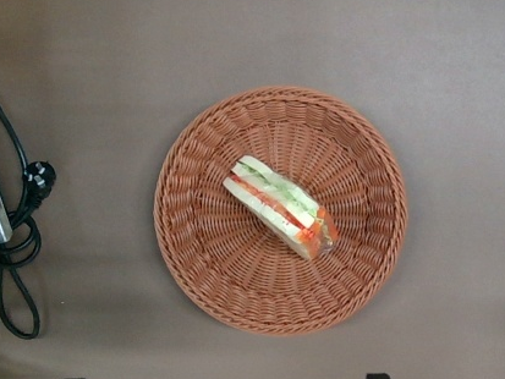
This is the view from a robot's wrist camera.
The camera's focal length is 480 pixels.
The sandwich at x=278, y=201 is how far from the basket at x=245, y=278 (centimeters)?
14.4 cm
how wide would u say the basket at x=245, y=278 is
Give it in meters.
0.293 m
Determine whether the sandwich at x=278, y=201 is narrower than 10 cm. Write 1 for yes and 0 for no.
1
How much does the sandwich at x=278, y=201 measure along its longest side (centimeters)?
14.9 cm
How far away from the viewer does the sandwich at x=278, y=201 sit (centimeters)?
50.3 cm
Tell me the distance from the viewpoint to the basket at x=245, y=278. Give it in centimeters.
60.3 cm
